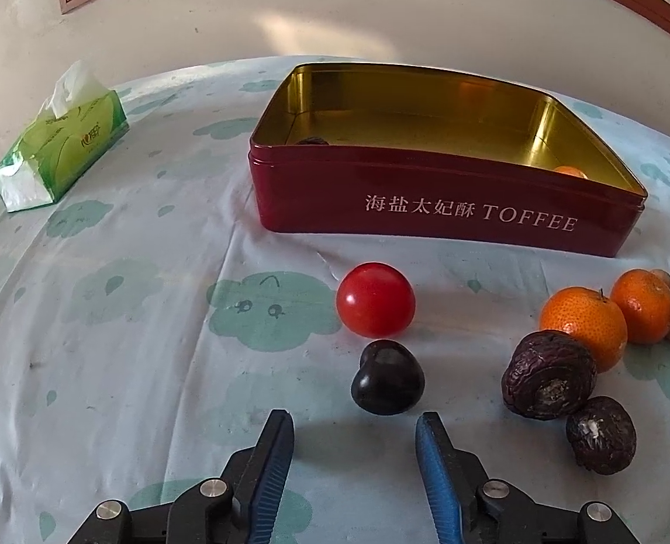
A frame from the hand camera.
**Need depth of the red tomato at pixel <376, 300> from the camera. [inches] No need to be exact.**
It's 5 in away.

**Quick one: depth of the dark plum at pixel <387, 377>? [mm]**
Maybe 115 mm.

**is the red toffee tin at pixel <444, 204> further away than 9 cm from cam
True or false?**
True

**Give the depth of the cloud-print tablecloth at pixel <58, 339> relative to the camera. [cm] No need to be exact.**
Depth: 15 cm.

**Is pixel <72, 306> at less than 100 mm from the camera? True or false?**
False

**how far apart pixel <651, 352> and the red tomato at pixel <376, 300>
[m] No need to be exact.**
That's roughly 0.16 m.

